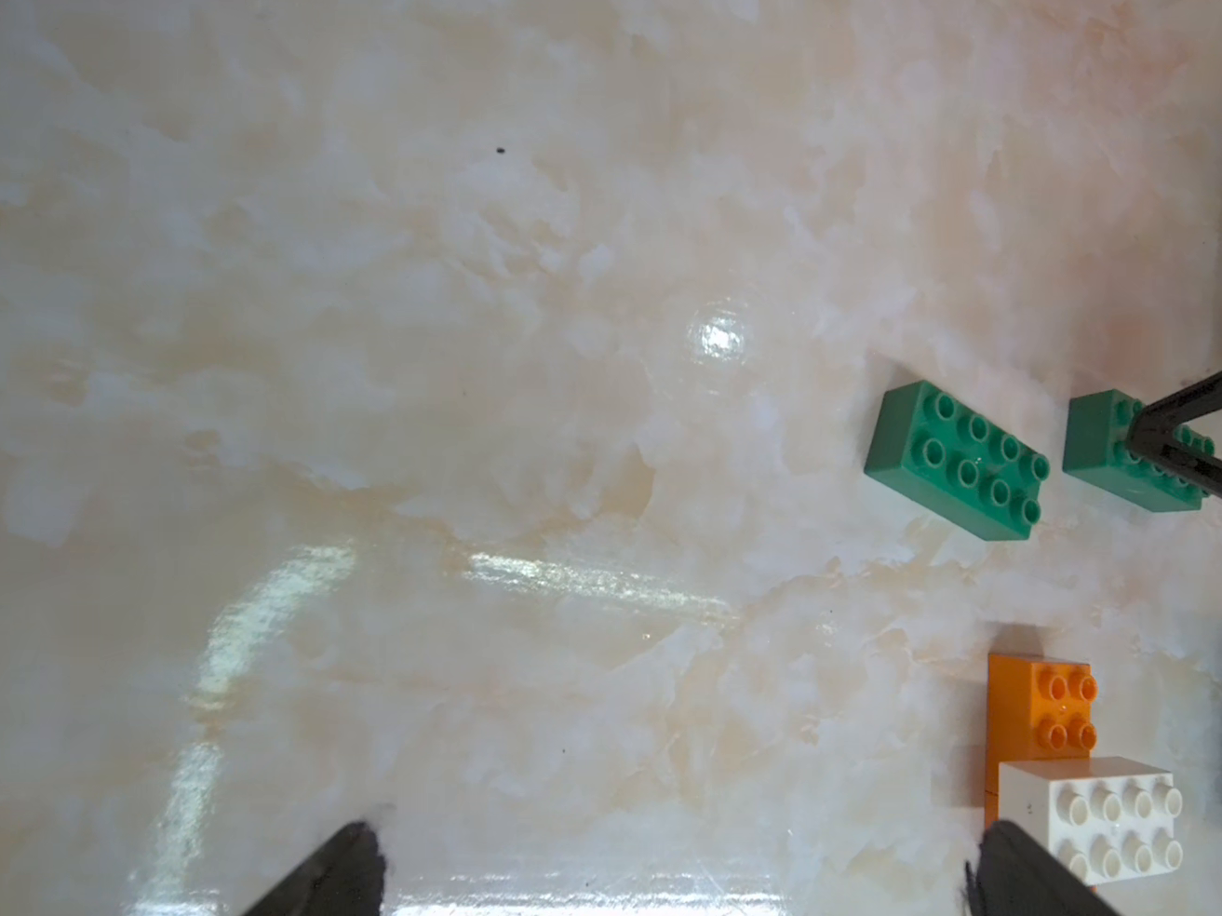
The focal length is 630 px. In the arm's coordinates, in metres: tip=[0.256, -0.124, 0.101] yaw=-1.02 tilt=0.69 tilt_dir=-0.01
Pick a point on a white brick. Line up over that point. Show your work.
White brick: pixel (1098, 819)
Where the gripper would land: (558, 719)
Offset right in the picture ≈ 0.169 m
Offset up in the picture ≈ -0.038 m
Picture right, in the arm's axes = (cos(yaw), sin(yaw)) = (cos(-1.02), sin(-1.02)) = (0.523, -0.852)
Picture up, in the arm's axes = (-sin(yaw), cos(yaw)) = (0.852, 0.523)
Move = offset right × picture right + offset up × picture up = 0.169 × (0.523, -0.852) + (-0.038) × (0.852, 0.523) = (0.056, -0.164) m
Target = tip + move = (0.256, -0.124) + (0.056, -0.164) = (0.312, -0.288) m
Length of the move = √(0.056² + (-0.164)²) = 0.173 m
Lined up before moving (within 0.02 m)? 0.173 ≥ 0.02, so no
